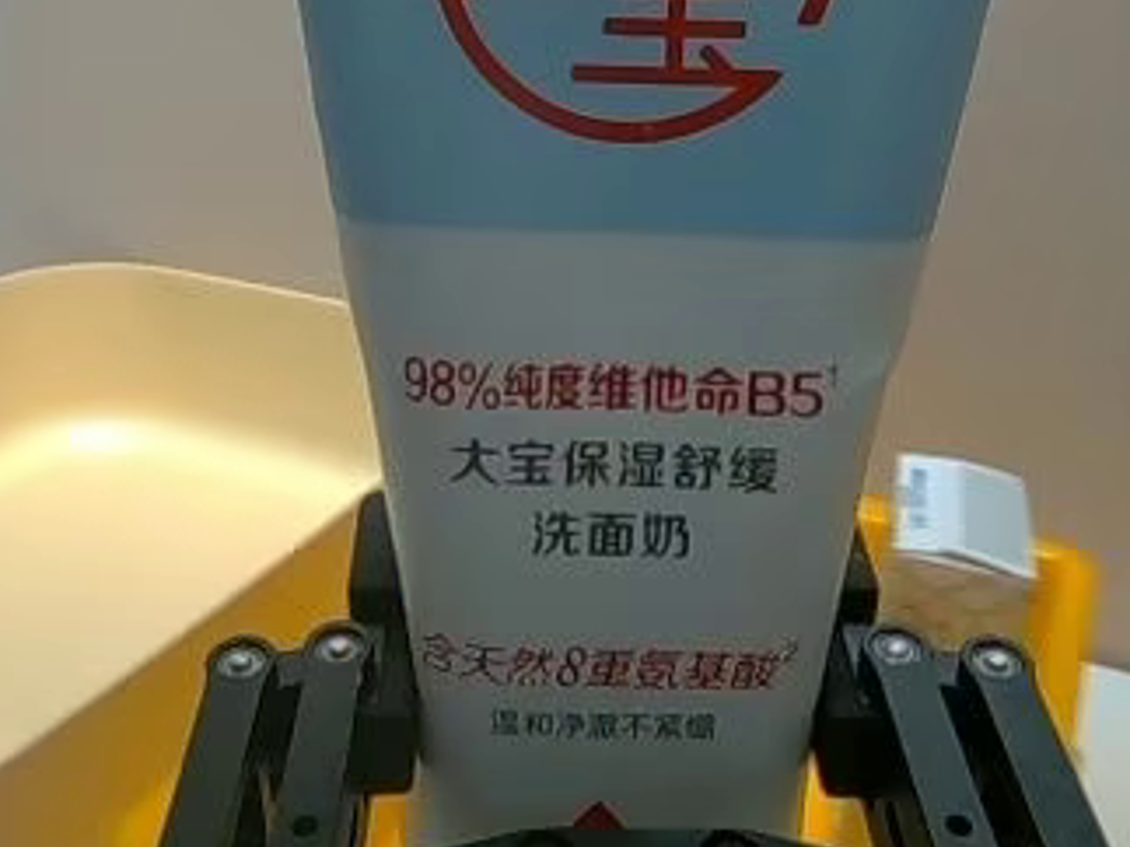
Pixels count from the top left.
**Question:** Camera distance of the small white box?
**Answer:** The depth is 13.4 inches.

